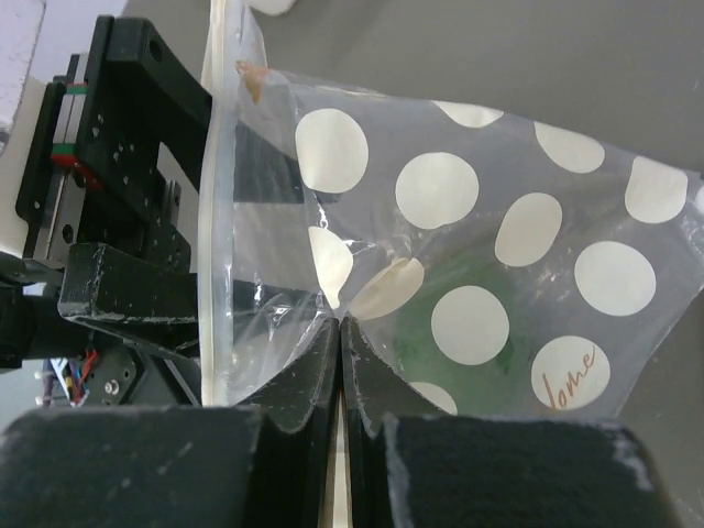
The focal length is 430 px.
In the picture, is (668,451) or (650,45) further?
(650,45)

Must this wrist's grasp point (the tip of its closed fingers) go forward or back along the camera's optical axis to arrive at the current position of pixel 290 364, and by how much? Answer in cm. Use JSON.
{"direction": "back", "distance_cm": 4.9}

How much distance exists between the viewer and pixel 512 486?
0.099ft

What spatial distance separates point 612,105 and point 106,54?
24.6cm

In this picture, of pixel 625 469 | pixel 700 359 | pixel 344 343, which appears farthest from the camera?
pixel 700 359

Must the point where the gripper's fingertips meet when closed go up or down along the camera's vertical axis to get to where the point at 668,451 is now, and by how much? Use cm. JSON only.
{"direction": "down", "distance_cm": 6.9}

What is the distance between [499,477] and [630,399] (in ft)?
0.763

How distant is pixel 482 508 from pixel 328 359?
0.076 m

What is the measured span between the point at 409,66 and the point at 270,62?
0.443 feet

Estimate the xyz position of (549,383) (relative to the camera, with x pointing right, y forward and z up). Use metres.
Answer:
(0.098, 0.212, -0.057)

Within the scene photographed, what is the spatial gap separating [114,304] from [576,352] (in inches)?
8.06

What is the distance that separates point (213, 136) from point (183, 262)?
7.4 cm

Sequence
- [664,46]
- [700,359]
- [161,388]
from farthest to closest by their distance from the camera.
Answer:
[161,388] > [664,46] > [700,359]

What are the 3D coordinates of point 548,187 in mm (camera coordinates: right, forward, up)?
(101, 221, 41)

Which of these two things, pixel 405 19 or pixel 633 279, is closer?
pixel 633 279

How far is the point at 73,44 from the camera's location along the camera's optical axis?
0.536m

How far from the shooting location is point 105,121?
0.152 meters

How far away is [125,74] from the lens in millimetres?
155

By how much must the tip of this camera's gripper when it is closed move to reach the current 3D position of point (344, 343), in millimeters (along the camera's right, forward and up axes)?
(2, -32, 0)

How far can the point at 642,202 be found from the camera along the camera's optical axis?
214 millimetres

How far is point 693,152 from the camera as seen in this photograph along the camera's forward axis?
214 mm

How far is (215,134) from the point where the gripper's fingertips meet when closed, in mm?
93

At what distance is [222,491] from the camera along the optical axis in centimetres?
3.0

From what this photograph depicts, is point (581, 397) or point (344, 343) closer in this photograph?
point (344, 343)

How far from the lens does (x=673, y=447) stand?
8.10 inches

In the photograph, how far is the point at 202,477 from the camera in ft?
0.099

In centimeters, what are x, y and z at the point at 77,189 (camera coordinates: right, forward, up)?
(-9.5, 14.7, 2.7)
